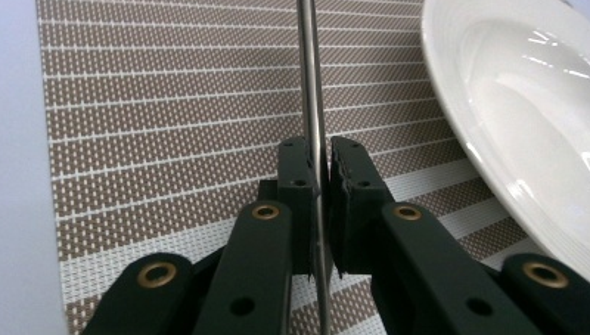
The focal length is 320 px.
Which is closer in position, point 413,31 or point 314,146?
point 314,146

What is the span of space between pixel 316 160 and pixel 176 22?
0.301 ft

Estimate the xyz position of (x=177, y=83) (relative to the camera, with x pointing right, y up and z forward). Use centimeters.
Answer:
(-4.5, 3.3, 12.5)

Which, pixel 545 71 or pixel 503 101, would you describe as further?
pixel 545 71

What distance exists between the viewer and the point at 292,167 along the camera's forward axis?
9.0 cm

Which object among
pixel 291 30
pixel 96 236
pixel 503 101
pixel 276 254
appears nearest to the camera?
pixel 276 254

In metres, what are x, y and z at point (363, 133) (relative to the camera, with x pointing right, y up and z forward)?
(0.031, 0.015, 0.145)

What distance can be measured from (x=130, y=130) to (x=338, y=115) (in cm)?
8.4

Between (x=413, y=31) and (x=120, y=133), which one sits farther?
(x=413, y=31)

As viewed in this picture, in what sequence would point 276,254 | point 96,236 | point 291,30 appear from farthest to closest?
point 291,30
point 96,236
point 276,254

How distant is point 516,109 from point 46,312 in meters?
0.23

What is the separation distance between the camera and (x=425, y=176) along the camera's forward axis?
14.6 cm

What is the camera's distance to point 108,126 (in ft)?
0.35

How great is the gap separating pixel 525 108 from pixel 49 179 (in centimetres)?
23.6

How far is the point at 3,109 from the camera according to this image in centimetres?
9.9

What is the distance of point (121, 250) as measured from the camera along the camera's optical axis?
92mm

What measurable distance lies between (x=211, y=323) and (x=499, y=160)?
11.4 cm

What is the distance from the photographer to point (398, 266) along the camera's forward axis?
0.211ft

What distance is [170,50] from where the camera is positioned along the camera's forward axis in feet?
0.43

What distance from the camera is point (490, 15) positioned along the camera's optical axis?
0.18 m

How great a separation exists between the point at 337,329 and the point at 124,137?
0.09 meters

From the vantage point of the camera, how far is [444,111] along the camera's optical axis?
0.11 metres

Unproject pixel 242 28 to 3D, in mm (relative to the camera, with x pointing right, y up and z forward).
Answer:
(-25, 65, 150)
